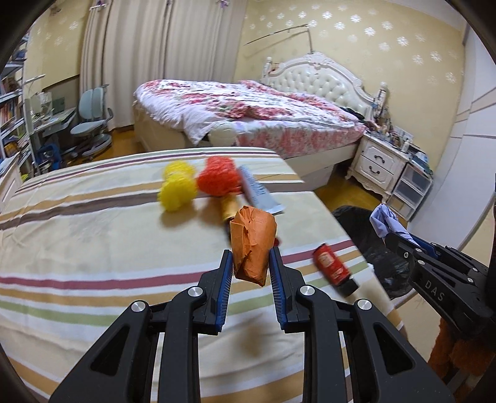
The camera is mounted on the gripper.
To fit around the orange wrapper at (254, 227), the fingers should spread 2.6 centimeters.
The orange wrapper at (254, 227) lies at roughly 12.5 centimeters from the camera.
